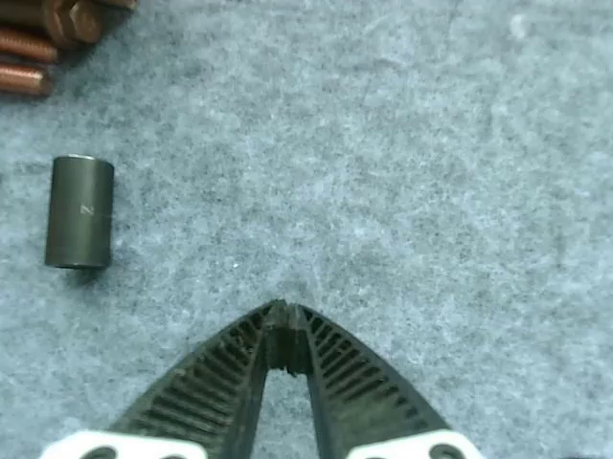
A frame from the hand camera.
1. Check whether the distance from the camera to the surface at column 60, row 72 is below 200 mm. (Y/N)
Y
2. Tell me the distance between the camera and the surface at column 232, row 81. Give it in mm.
around 149 mm
3. Based on this photo, what's the distance between the surface at column 60, row 72 and the surface at column 498, row 440? Give it in mm.
around 188 mm
4. If you stretched a string from the surface at column 590, row 229 straight to the surface at column 578, row 143, how long would it be? Give it in mm.
around 28 mm
5. Estimate depth: the surface at column 590, row 229. Give it in mm.
around 137 mm
